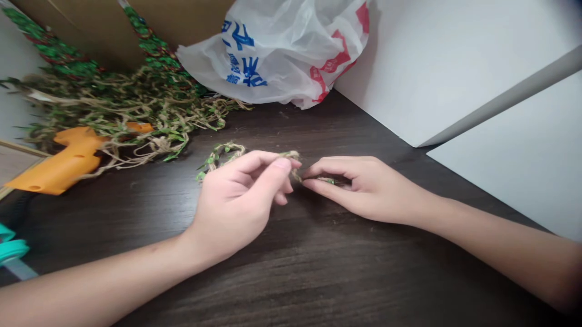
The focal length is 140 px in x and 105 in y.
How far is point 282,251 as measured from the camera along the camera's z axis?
6.11 inches

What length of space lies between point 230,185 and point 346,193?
0.364 ft

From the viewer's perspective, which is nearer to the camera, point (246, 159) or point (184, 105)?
point (246, 159)

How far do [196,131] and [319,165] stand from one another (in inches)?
10.27

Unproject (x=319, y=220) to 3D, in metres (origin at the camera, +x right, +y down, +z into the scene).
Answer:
(0.041, 0.090, 0.177)

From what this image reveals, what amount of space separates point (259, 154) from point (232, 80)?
0.228 metres

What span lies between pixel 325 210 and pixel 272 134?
7.68 inches

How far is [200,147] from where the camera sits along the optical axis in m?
0.256

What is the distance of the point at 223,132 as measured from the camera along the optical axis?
28.1cm

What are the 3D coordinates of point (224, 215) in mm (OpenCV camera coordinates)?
(-44, 49, 104)

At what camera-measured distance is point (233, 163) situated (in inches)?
4.89

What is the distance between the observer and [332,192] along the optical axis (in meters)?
0.154

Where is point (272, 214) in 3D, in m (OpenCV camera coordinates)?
(-0.016, 0.083, 0.183)

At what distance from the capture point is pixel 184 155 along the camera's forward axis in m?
0.245

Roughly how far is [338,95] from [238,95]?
0.251 m

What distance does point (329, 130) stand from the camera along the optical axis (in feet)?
0.946

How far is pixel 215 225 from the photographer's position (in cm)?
10.4

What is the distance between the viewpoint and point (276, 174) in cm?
12.3

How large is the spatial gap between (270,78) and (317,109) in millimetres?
127
